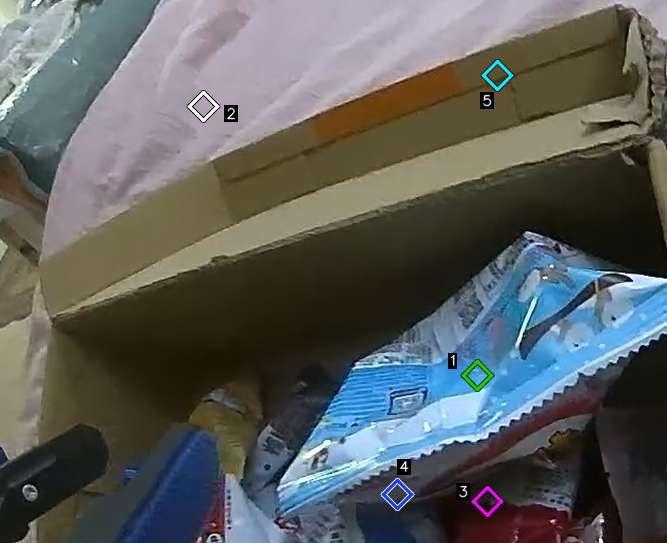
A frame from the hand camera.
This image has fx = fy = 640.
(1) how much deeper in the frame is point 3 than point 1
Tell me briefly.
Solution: Roughly 3.5 centimeters.
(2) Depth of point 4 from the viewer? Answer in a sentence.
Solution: It's 17.2 centimeters away.
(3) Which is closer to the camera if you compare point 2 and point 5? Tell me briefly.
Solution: Should be point 5.
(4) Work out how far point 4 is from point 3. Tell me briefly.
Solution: 4.3 centimeters
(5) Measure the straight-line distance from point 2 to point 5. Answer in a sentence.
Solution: I'd say 34.7 centimeters.
